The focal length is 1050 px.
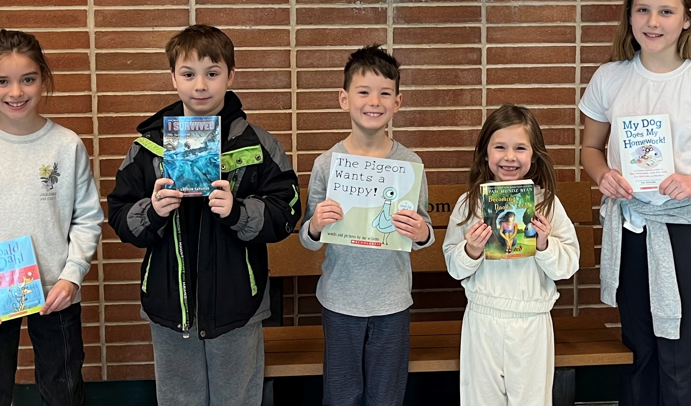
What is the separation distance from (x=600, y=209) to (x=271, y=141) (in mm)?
1170

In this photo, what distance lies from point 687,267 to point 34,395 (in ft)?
7.76

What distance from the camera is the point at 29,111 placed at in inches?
120

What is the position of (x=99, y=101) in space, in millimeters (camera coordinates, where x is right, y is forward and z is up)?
(-885, 3792, 366)

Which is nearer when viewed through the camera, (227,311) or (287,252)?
(227,311)

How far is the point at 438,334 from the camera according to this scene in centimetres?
369

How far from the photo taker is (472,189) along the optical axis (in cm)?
313

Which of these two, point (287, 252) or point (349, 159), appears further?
point (287, 252)

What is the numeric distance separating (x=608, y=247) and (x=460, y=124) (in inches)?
34.1

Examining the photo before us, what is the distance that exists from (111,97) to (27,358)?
1.02 m

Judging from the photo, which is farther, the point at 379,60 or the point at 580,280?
the point at 580,280

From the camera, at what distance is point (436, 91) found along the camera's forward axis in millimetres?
3876

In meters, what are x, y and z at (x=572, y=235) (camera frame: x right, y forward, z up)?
(0.68, 3.12, -0.10)

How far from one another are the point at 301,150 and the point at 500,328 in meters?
1.15

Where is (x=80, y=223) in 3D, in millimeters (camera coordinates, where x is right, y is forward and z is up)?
(-782, 3116, -60)

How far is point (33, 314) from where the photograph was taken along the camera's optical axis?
3.09m

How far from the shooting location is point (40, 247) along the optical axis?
3046 mm

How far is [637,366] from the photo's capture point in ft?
10.7

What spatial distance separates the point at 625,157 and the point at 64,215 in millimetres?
1655

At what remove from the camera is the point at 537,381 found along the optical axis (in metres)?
3.11

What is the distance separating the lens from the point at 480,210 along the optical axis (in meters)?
2.98
